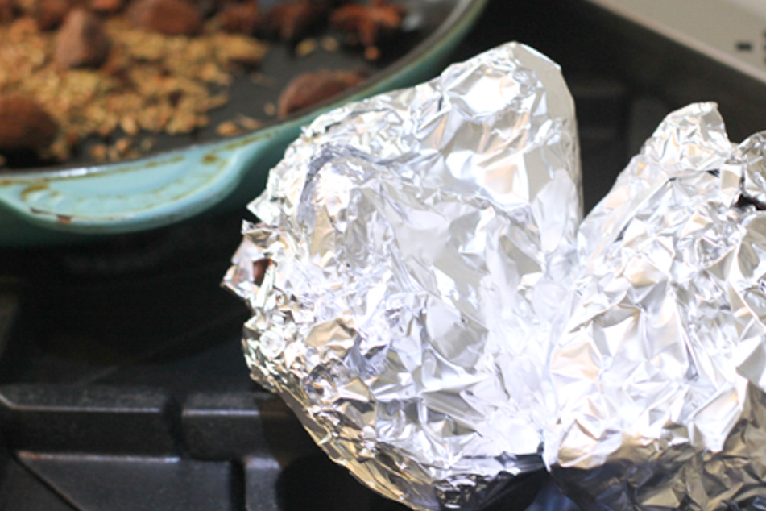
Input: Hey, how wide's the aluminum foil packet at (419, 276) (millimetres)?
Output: 71 mm.
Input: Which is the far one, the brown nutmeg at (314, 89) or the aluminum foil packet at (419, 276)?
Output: The brown nutmeg.
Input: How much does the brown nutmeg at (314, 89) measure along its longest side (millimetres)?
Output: 25 mm.
